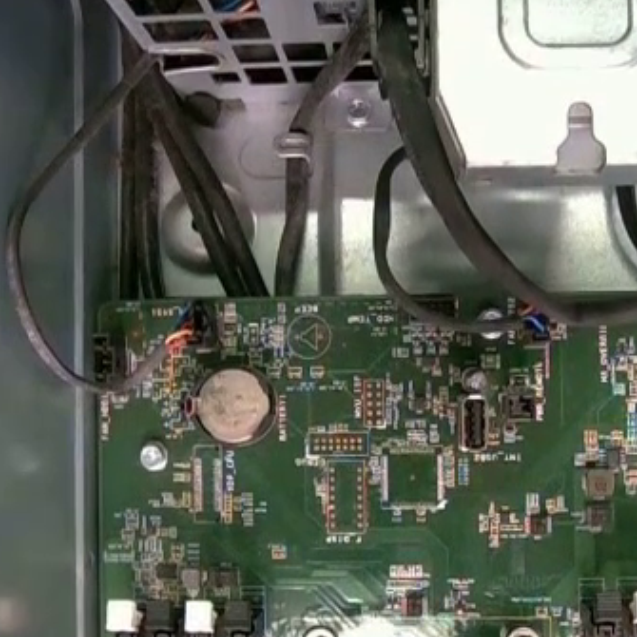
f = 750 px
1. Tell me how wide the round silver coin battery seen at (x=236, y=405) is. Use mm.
About 22 mm
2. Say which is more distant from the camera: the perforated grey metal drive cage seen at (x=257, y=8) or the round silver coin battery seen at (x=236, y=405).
The round silver coin battery
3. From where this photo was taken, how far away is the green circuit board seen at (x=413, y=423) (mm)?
About 209 mm
